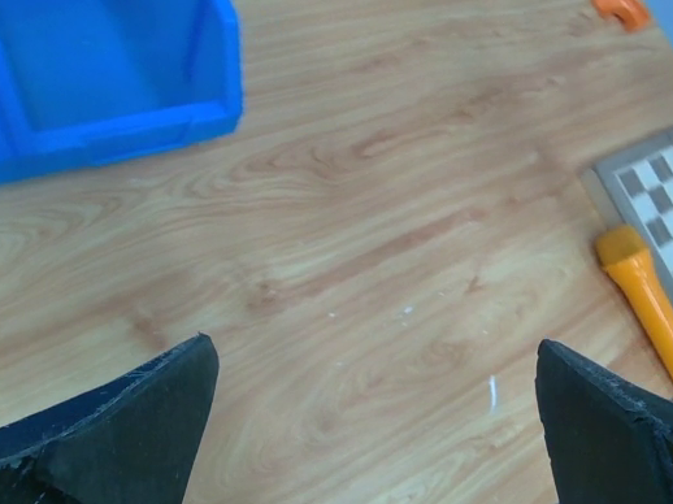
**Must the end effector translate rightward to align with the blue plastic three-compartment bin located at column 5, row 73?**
no

